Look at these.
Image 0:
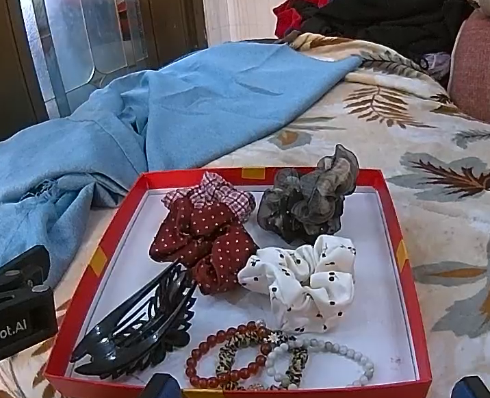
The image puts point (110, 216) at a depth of 45.9 centimeters.
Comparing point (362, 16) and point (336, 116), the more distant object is point (362, 16).
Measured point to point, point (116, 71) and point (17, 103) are 32.6 centimeters apart.
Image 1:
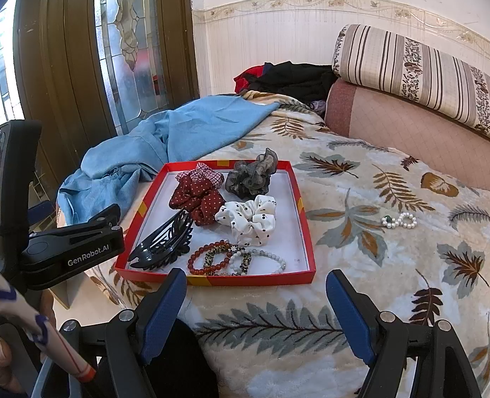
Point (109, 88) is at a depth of 80.3 centimeters.
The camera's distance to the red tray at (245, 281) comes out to 24.1 centimeters.
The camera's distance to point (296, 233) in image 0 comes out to 36.5 centimeters.
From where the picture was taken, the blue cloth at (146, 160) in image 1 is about 43.9 centimeters away.
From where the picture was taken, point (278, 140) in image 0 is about 56.7 centimeters away.
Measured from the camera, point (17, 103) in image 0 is 95.7 centimeters away.
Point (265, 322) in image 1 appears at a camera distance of 21.8 centimeters.
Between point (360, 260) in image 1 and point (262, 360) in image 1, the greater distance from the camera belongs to point (360, 260) in image 1.
